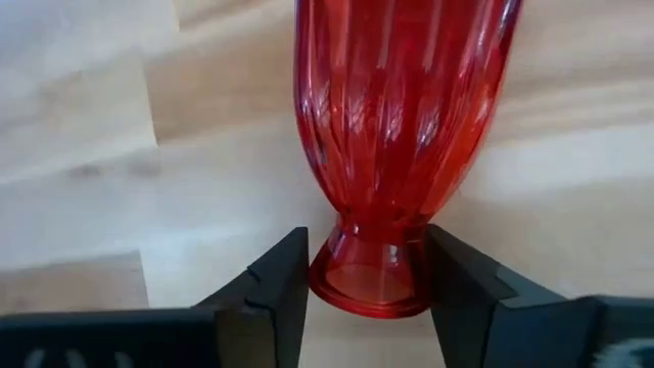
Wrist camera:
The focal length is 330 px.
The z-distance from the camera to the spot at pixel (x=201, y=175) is 139 mm.
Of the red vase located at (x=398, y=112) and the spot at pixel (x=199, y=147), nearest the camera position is the red vase located at (x=398, y=112).
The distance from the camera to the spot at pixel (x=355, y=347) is 124 mm.
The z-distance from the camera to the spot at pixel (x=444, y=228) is 112 mm.
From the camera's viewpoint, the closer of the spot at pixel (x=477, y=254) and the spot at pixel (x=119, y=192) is the spot at pixel (x=477, y=254).
